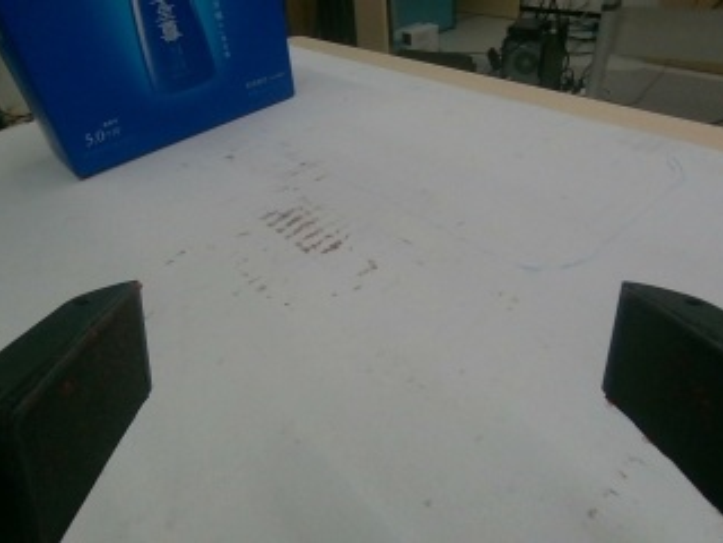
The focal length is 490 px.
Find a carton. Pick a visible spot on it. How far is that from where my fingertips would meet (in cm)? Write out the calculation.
Where the fingertips would meet: at (368, 300), depth ≈ 11.2 cm
Carton: at (145, 69), depth ≈ 49.2 cm
Forward = object depth - fingertip depth = 49.2 - 11.2 = 38.0 cm
Right of the fingertips ≈ -19.4 cm
Down from the fingertips ≈ -21.0 cm
Distance = √(forward² + right² + down²) = √(38.0² + (-19.4)² + (-21.0)²) = 47.6 cm
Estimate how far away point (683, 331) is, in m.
0.079
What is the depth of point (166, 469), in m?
0.239
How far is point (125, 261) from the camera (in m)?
0.384
